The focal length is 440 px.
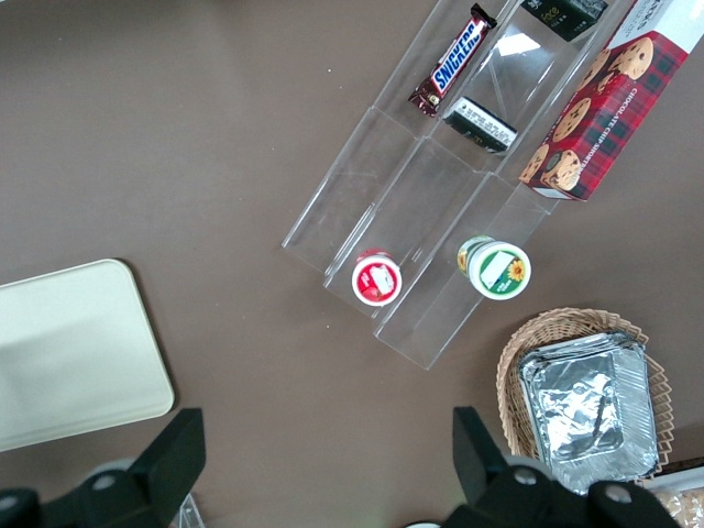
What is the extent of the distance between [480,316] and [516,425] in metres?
0.158

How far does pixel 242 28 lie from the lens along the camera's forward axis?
1.829 feet

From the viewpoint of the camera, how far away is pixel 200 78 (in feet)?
1.865

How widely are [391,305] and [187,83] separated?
38.9 cm

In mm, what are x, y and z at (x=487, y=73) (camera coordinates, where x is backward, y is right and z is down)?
(-551, 162, -236)

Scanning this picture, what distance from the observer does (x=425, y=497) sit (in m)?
0.671

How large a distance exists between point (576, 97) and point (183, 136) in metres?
0.489

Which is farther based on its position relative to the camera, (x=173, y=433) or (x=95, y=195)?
(x=95, y=195)

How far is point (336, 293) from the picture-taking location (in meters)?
0.610

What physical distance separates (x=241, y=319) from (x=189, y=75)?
334 mm

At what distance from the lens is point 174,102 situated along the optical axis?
22.59 inches

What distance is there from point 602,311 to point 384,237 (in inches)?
11.95

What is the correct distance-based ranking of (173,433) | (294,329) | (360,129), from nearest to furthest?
(173,433), (360,129), (294,329)

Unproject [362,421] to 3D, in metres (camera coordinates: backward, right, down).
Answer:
(-0.648, 0.005, 0.239)

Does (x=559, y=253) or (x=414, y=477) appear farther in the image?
(x=414, y=477)

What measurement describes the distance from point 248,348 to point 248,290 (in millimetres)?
85

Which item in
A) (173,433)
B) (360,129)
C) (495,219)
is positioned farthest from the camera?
(360,129)

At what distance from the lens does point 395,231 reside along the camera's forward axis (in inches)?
23.64

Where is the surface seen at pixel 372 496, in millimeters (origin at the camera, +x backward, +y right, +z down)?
(-668, 21, 360)

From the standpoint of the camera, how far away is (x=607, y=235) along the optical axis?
23.46 inches

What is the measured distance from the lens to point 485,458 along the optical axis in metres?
0.110

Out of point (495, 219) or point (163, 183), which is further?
point (163, 183)

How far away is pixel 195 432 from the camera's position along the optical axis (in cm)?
13.3
